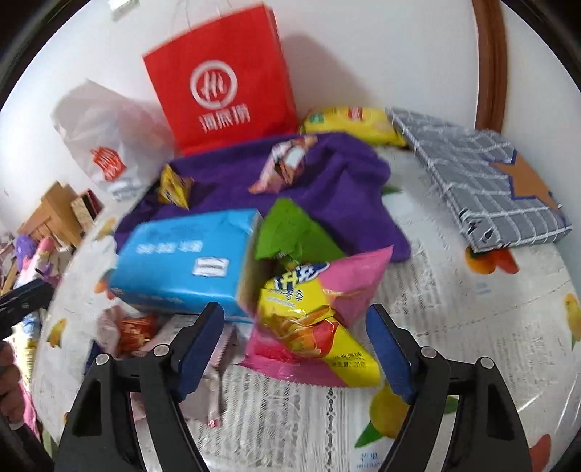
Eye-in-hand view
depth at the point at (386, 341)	3 inches
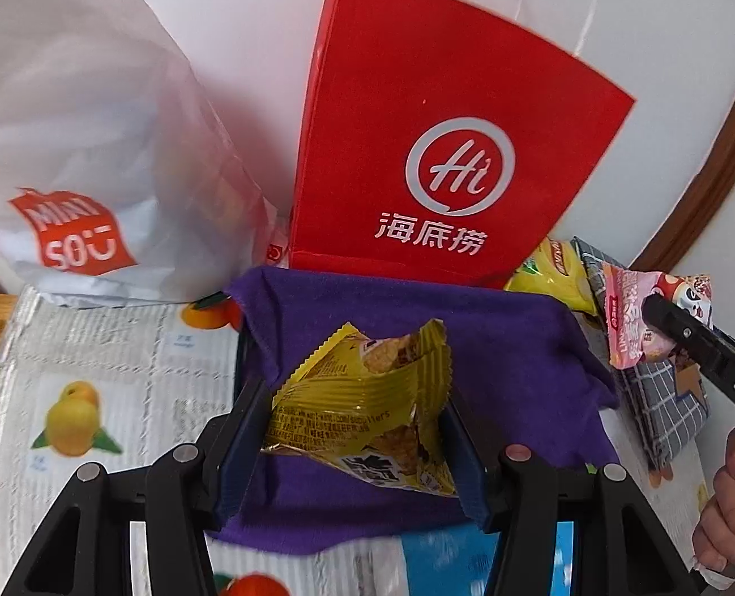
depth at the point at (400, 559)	6 inches
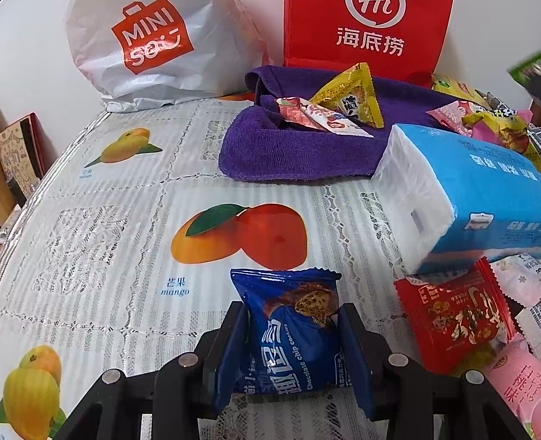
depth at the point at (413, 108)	12 inches
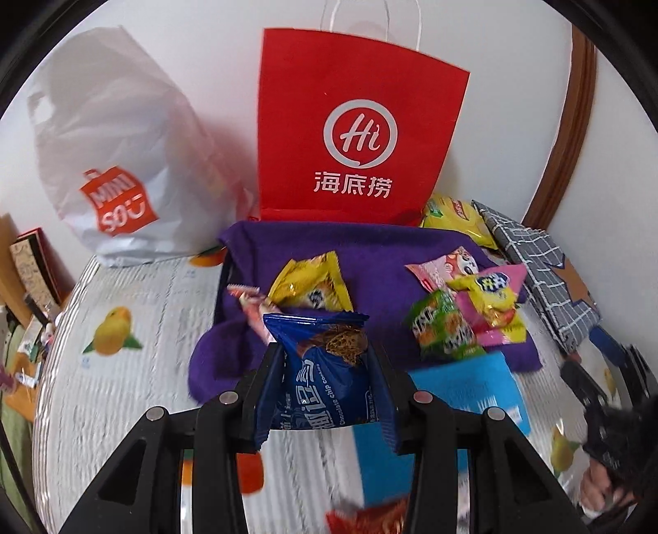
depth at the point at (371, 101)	8 inches
